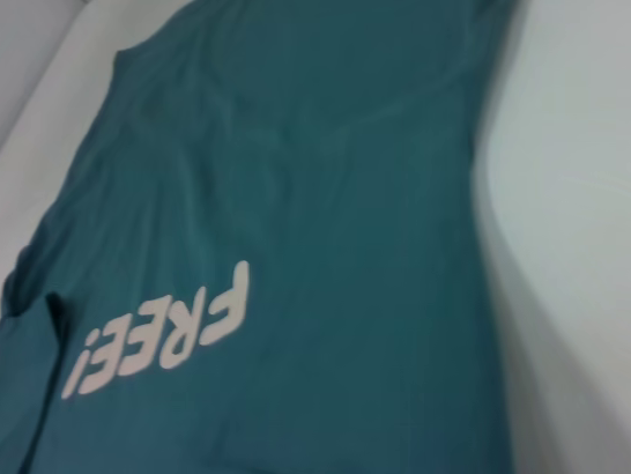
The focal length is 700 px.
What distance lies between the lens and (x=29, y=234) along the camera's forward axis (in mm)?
748

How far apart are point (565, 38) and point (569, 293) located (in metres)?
0.14

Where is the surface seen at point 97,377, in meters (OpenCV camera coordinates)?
(-0.138, 0.089, 0.452)

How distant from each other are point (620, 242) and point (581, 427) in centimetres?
6.8

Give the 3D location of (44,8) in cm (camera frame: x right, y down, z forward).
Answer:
(-47.7, -40.3, 125.1)

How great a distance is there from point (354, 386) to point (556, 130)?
139mm

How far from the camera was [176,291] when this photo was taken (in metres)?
0.44

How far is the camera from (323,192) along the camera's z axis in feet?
1.27

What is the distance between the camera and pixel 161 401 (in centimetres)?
38.6

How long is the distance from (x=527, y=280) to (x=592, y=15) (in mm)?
138

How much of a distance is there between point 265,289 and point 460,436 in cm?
15.5

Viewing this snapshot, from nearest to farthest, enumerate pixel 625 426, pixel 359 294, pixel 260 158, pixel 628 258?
pixel 625 426 < pixel 628 258 < pixel 359 294 < pixel 260 158

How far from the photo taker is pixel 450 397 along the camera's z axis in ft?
0.85

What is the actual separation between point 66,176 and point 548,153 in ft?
1.89

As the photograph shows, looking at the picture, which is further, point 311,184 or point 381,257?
point 311,184

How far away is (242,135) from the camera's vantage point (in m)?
0.50

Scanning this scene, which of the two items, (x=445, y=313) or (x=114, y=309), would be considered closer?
(x=445, y=313)

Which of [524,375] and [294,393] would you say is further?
[294,393]

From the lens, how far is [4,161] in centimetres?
104.5

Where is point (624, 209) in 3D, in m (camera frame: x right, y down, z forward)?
(0.112, -0.010, 0.254)

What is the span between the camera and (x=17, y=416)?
491mm

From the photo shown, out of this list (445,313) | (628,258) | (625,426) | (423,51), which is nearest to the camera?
(625,426)

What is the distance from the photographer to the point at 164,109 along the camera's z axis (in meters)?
0.65
